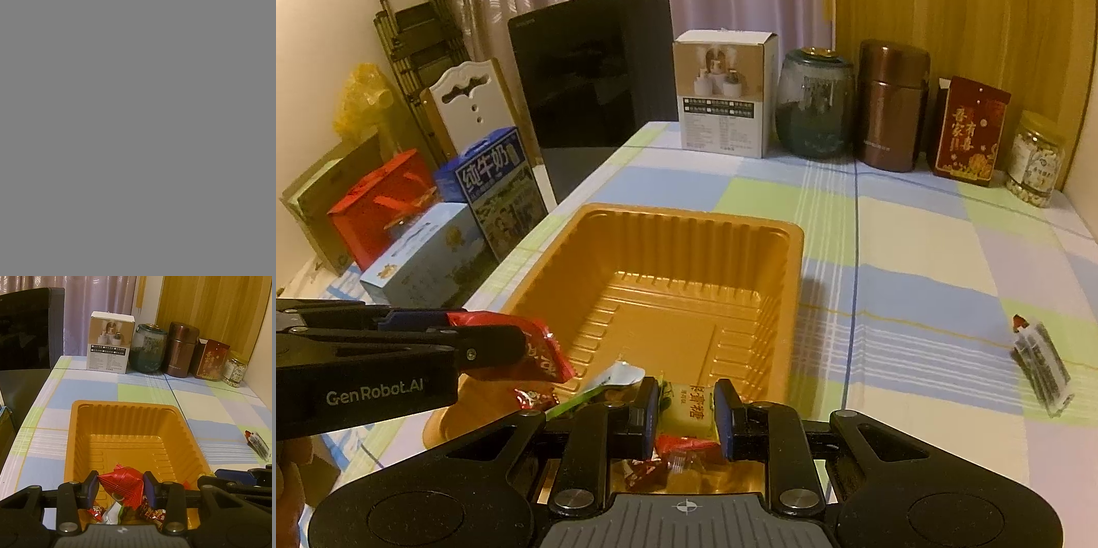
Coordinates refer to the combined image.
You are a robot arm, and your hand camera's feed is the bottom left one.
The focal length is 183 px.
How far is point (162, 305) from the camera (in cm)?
53.4
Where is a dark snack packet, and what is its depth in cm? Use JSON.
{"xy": [258, 444], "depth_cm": 36.8}
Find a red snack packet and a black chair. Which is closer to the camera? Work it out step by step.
Red snack packet: pixel (124, 485), depth ≈ 14.2 cm
Black chair: pixel (24, 337), depth ≈ 62.9 cm
Comparison: 14.2 < 62.9
Closer: red snack packet
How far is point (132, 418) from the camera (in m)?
0.359
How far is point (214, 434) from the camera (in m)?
0.417
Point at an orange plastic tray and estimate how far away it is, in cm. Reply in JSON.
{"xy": [129, 422], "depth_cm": 36.2}
